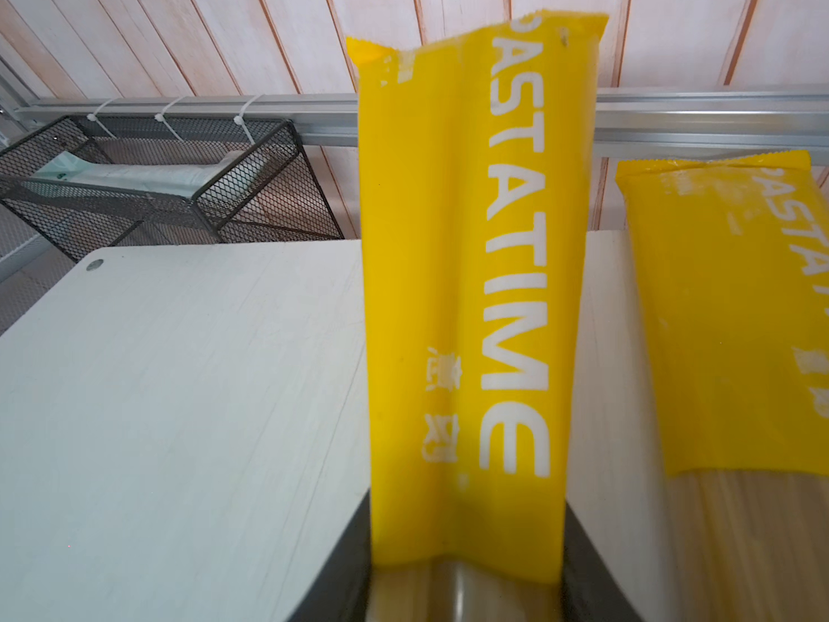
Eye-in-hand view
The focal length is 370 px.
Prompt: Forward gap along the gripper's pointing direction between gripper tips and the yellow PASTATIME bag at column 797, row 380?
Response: 2.8cm or so.

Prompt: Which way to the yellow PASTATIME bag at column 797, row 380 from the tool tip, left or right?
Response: right

